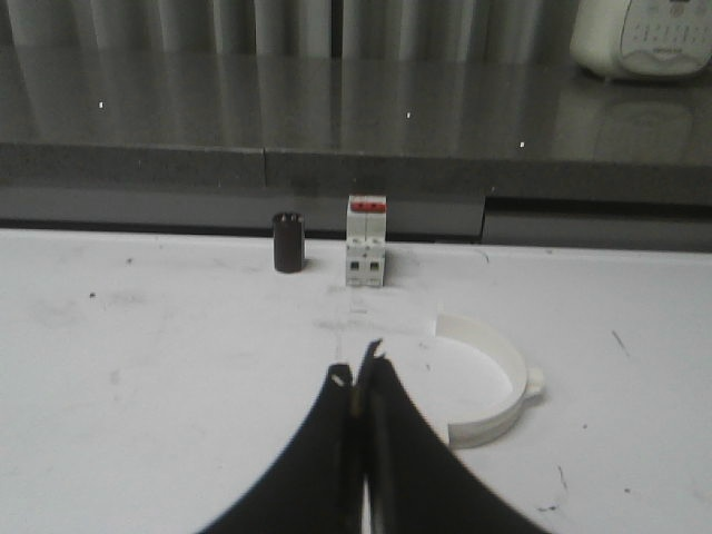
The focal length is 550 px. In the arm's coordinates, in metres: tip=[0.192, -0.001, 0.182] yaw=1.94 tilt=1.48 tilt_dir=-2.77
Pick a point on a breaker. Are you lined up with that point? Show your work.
Breaker: at (367, 210)
Where the gripper would land if lowered straight down: below the image
Offset right in the image ≈ 0.008 m
Offset up in the image ≈ 0.366 m
Image right, in the arm's axes = (cos(yaw), sin(yaw)) = (cos(1.94), sin(1.94)) = (-0.361, 0.933)
Image up, in the arm's axes = (-sin(yaw), cos(yaw)) = (-0.933, -0.361)
Move = offset right × image right + offset up × image up = 0.008 × (-0.361, 0.933) + 0.366 × (-0.933, -0.361) = (-0.344, -0.125) m
Goal = tip + move = (0.192, -0.001) + (-0.344, -0.125) = (-0.152, -0.126) m
Length of the move = √((-0.344)² + (-0.125)²) = 0.366 m
Lined up (within 0.02 m)? 0.366 ≥ 0.02, so no
